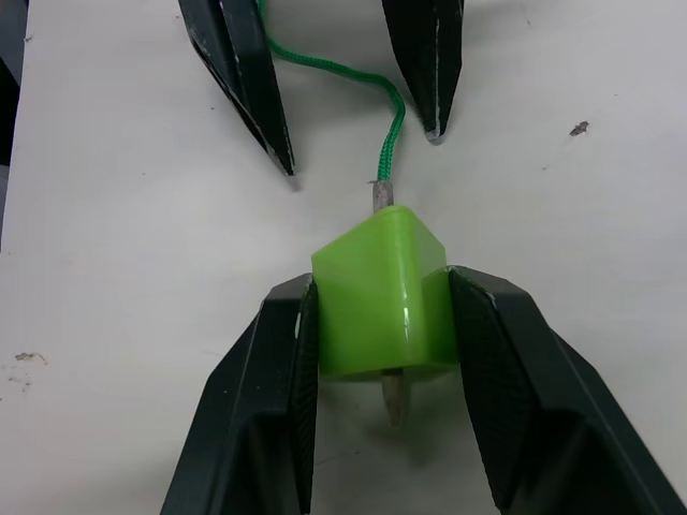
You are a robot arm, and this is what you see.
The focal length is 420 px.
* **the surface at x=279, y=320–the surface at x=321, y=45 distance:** 0.099 m
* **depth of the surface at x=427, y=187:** 0.115 m
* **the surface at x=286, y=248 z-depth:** 0.110 m
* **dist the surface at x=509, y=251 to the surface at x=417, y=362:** 0.050 m
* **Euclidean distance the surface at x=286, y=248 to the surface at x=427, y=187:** 0.042 m
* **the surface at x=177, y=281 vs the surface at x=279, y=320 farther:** the surface at x=177, y=281
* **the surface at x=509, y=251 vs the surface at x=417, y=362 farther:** the surface at x=509, y=251
